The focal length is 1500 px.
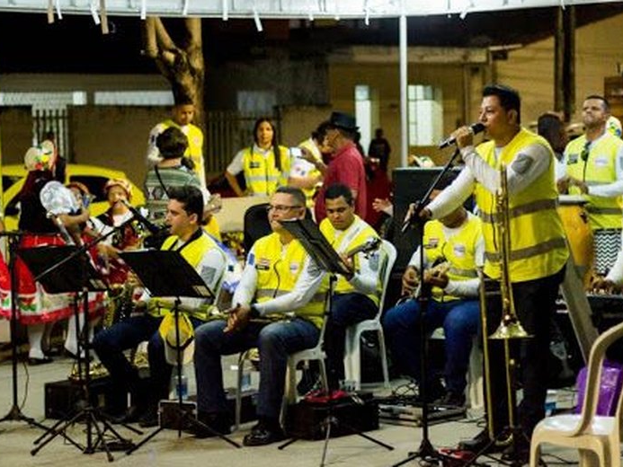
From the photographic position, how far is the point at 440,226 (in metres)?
9.49

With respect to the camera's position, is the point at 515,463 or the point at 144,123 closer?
the point at 515,463

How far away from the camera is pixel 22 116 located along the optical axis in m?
22.0

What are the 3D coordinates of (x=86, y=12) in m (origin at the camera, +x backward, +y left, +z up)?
(-10.90, 1.63, 1.60)

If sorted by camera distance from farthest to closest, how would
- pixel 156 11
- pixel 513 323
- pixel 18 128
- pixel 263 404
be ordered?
pixel 18 128 > pixel 156 11 > pixel 263 404 > pixel 513 323

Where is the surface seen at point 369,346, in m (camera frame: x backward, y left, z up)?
(-10.56, -0.41, -0.79)

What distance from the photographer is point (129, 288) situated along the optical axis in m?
10.1

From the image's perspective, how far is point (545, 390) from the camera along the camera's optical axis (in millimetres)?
7641

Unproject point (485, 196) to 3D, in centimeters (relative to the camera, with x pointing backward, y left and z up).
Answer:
(-761, -88, 19)

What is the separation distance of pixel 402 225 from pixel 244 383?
61.2 inches

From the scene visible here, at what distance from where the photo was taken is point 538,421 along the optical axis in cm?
763

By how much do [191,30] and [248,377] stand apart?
9399 mm

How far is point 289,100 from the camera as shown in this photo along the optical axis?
24.7 meters

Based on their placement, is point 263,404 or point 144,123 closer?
point 263,404

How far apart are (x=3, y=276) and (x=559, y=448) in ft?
17.8

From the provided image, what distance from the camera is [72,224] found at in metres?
11.5

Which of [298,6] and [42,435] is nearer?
[42,435]

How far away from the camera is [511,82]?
1032 inches

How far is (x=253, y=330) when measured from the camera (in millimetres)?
8890

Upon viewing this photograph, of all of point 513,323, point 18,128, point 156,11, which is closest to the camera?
point 513,323

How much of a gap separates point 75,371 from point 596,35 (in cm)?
1837

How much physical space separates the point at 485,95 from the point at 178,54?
11536mm

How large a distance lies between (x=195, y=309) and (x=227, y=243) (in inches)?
142
